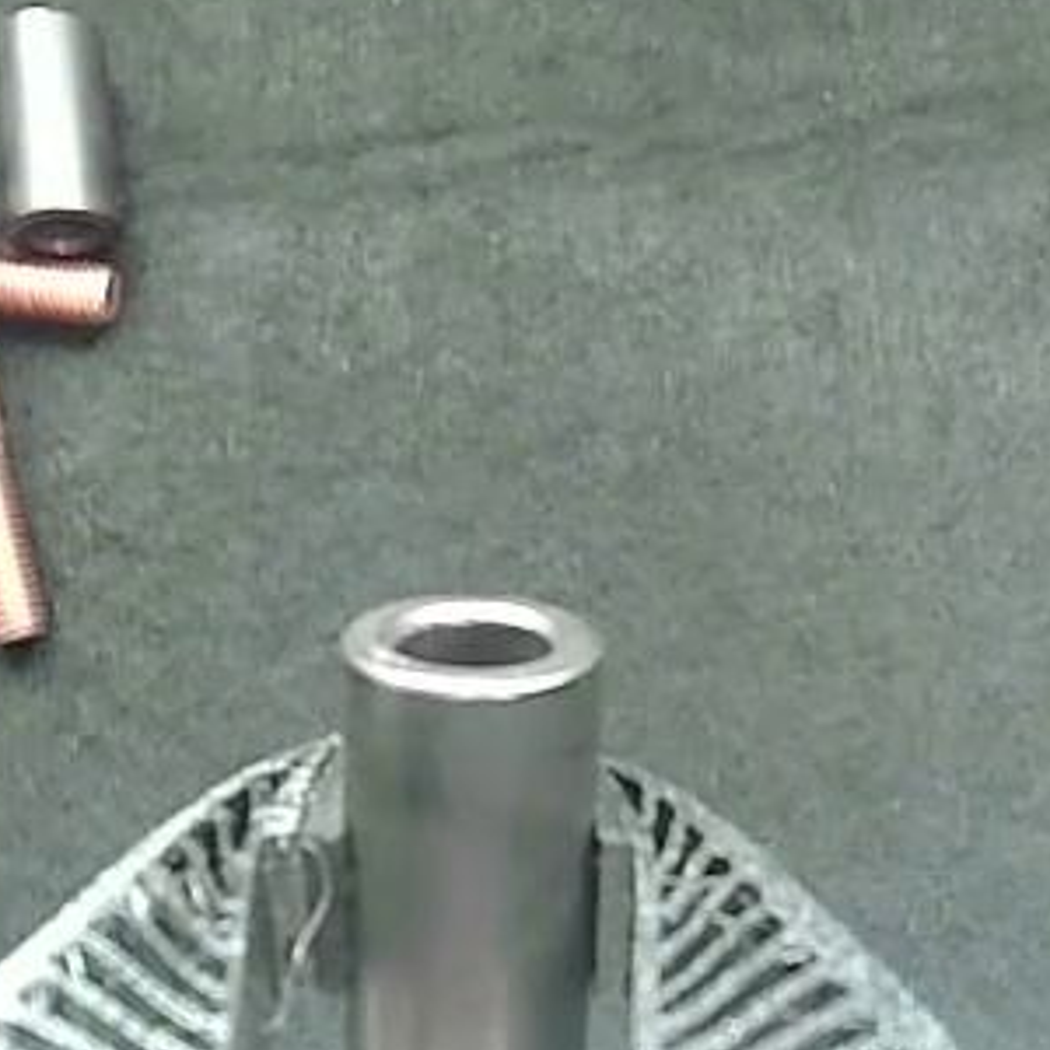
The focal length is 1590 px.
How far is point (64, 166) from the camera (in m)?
0.249
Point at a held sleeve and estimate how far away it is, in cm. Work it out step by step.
Location: (470, 953)
Edges: (355, 864), (596, 864)
Size in pixels = 596 - 355 = 241 px
Real size ≈ 1.8 cm
Distance from the camera = focal length × real size / size in pixels = 1590 × 1.8 / 241 = 11.9 cm
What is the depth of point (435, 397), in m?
0.246
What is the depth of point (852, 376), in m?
0.241
